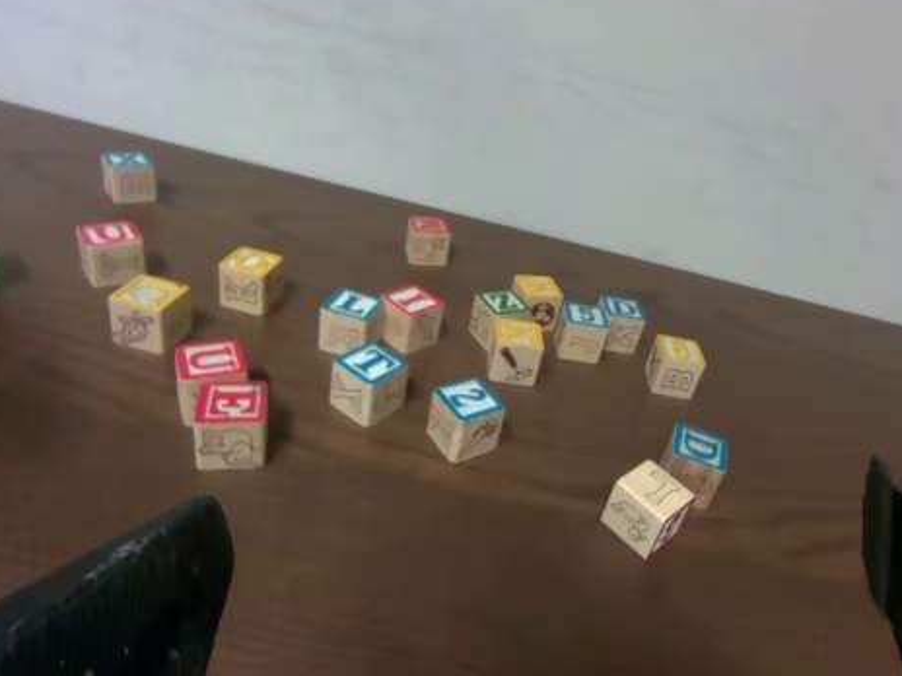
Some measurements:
**How far the fingers are from the pale yellow-faced cube @ (148,304), in cm? Leave out the unit.**
32.9

**Find the left/right offset of the blue-lettered cube @ (368,368) relative to the tips of the gripper. (in cm)**
left 9.4

**Determine if the end effector, advanced 10 cm along its pointing direction, would still be short of the blue-lettered cube @ (368,368). (Y/N)**
Y.

